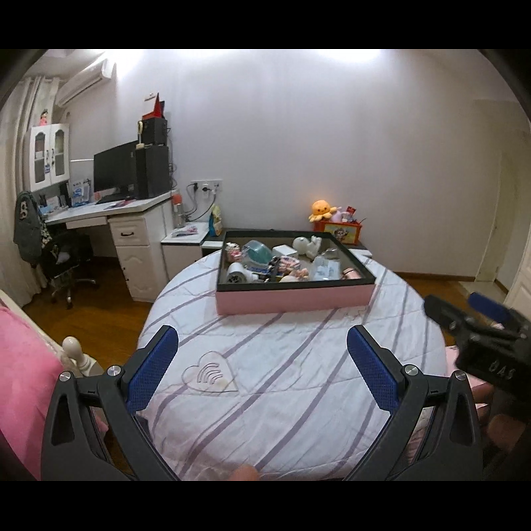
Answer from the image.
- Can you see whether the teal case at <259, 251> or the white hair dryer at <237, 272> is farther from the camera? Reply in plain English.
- Looks like the teal case.
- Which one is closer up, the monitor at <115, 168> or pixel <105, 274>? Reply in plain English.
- The monitor at <115, 168> is in front.
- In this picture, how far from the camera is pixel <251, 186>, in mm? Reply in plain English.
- I'd say 1453 mm.
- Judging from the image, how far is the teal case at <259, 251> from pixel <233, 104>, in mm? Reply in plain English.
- The distance is about 1380 mm.
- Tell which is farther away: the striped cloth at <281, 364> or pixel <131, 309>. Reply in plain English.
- My answer is pixel <131, 309>.
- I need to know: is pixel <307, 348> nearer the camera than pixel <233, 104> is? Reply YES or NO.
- YES
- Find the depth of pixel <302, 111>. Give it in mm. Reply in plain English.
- About 1150 mm.
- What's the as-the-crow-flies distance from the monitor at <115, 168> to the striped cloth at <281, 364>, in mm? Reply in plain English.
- Approximately 1811 mm.
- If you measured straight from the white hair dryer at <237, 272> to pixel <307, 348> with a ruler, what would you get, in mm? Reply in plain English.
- Around 165 mm, point to point.
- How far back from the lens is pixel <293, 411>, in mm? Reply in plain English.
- 181 mm, roughly.
